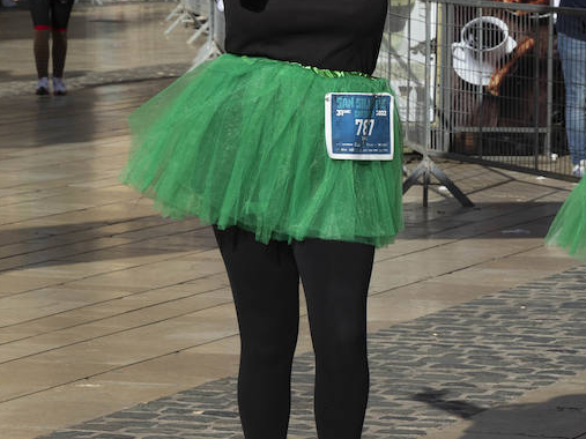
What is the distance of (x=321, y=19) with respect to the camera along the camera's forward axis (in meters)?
5.36

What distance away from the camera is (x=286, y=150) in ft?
17.4

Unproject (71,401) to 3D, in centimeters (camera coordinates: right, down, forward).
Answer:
(-71, 58, 724)

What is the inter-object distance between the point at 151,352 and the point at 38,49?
394 inches

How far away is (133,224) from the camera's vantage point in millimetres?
11242

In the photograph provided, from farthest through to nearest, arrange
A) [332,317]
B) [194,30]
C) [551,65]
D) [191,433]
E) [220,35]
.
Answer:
[194,30], [220,35], [551,65], [191,433], [332,317]

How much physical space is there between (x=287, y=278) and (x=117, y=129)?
10286mm

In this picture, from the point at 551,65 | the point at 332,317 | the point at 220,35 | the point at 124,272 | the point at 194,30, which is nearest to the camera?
the point at 332,317

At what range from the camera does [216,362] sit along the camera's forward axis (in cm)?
784

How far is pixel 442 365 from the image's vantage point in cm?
780

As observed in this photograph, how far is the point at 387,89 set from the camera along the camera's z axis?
17.8ft

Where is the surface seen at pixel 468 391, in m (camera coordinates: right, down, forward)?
(0.58, 0.56, 7.39)

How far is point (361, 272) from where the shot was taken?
5336 mm

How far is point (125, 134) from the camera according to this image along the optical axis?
1529 cm

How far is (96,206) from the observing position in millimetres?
11871

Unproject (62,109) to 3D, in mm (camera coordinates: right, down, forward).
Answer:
(-1738, -835, 16946)

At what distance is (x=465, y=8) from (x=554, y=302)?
408cm

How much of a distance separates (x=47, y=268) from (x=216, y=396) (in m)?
2.77

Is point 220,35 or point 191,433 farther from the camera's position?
point 220,35

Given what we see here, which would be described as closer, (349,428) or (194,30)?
(349,428)

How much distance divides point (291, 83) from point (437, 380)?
244cm

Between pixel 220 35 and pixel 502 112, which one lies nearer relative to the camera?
pixel 502 112

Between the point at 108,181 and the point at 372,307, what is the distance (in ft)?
13.6
